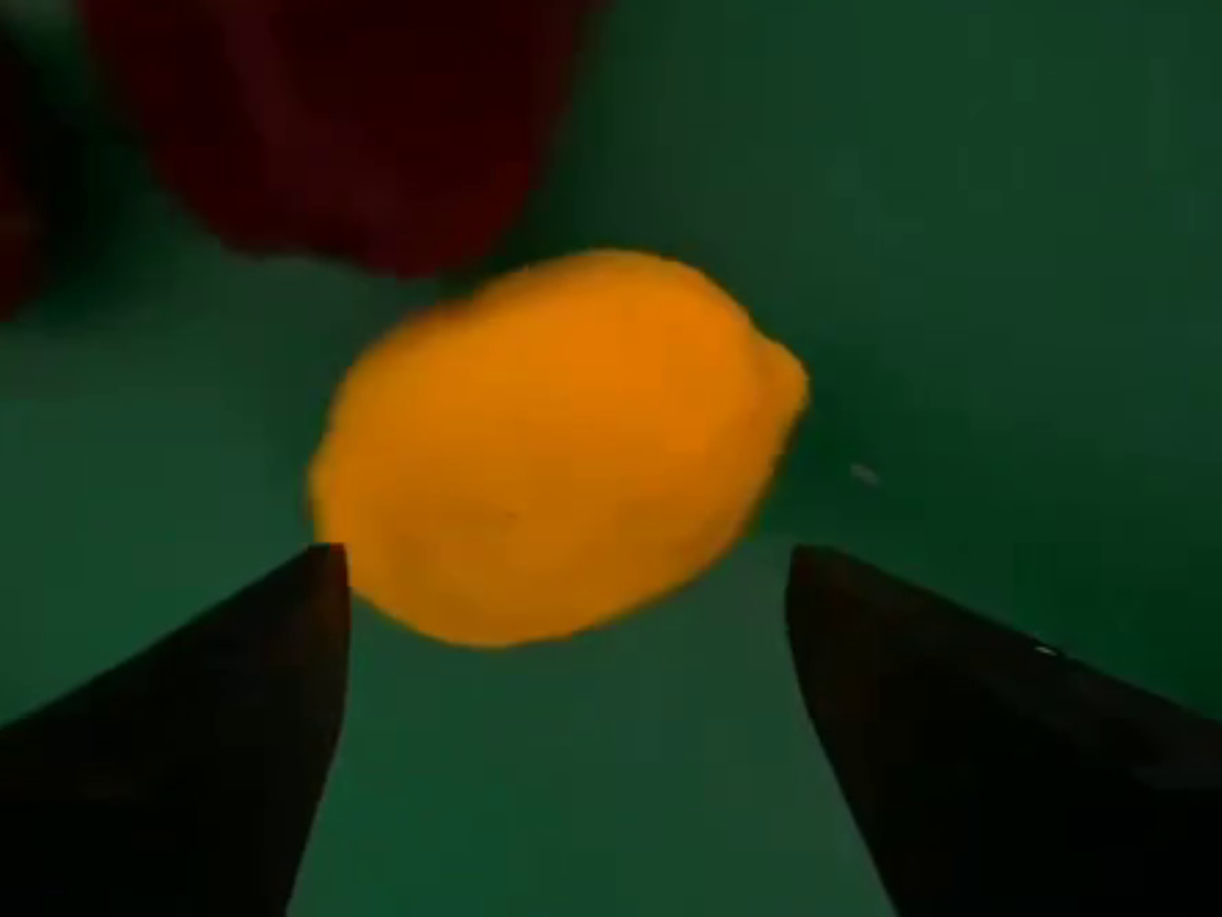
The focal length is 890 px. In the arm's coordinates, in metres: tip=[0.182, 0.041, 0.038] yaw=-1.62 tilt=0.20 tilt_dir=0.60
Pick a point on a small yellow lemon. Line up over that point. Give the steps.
Small yellow lemon: pixel (554, 450)
Spot straight below the gripper: (580, 553)
Error right in the picture: about -0.004 m
Error up in the picture: about 0.014 m
Picture right, in the arm's axes = (cos(yaw), sin(yaw)) = (cos(-1.62), sin(-1.62)) = (-0.049, -0.999)
Picture up, in the arm's axes = (-sin(yaw), cos(yaw)) = (0.999, -0.049)
Move = error right * picture right + error up * picture up = -0.004 * (-0.049, -0.999) + 0.014 * (0.999, -0.049) = (0.014, 0.003) m
New position = tip + move = (0.182, 0.041) + (0.014, 0.003) = (0.196, 0.044) m
Distance to move = sqrt(0.014^2 + 0.003^2) = 0.014 m
Lined up before moving (within 0.02 m)? 0.014 < 0.02, so yes
